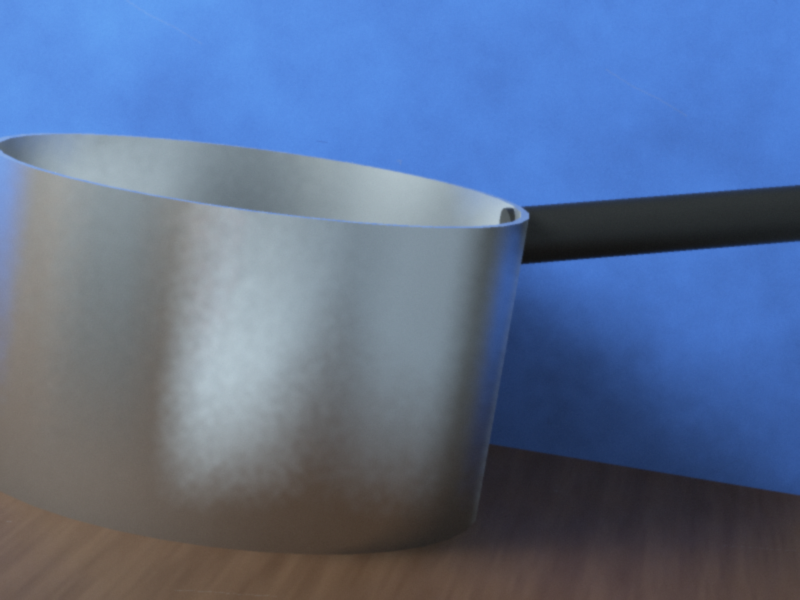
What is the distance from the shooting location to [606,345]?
968 millimetres

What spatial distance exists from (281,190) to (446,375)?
0.179 m

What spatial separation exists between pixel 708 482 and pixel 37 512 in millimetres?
318

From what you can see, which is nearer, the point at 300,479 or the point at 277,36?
the point at 300,479

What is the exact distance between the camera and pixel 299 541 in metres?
0.770

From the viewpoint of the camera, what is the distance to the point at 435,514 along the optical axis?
803mm

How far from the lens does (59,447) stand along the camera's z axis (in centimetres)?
77.4

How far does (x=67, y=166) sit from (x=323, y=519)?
0.207 metres

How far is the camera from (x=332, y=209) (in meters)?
0.936

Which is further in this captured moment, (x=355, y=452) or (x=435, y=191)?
(x=435, y=191)

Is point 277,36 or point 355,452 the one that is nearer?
point 355,452

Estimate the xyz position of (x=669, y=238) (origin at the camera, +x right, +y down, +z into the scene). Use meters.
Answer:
(0.103, -0.023, 0.867)

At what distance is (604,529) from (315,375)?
0.160 metres

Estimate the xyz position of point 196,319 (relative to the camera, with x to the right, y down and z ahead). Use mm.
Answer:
(-67, 6, 750)

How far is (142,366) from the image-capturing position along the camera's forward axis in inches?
29.79

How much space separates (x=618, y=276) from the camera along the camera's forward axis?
96.3 cm

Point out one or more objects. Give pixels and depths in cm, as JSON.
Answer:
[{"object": "pot", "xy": [279, 333], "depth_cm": 75.2}]

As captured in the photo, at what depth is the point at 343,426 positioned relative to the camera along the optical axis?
2.513ft
